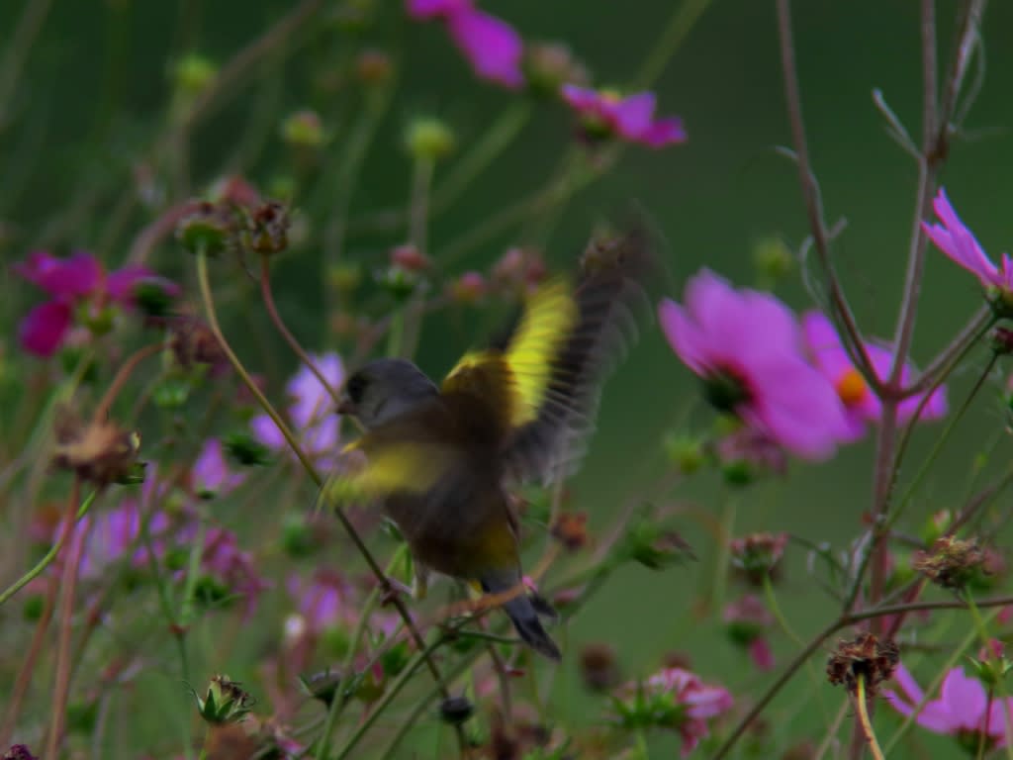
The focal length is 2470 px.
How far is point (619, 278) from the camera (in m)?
0.924
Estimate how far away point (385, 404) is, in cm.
97.9
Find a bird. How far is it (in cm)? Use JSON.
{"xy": [496, 425], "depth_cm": 96.3}
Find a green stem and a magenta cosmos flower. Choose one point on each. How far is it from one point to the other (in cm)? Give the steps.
Green stem: at (310, 468), depth ≈ 81.1 cm
Magenta cosmos flower: at (754, 365), depth ≈ 88.2 cm
Gap across the image ≈ 15.6 cm
Depth gap = 88.2 - 81.1 = 7.1 cm
Distance = sqrt(gap across the image^2 + depth gap^2) = sqrt(15.6^2 + 7.1^2) = 17.1 cm
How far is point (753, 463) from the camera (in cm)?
110.5
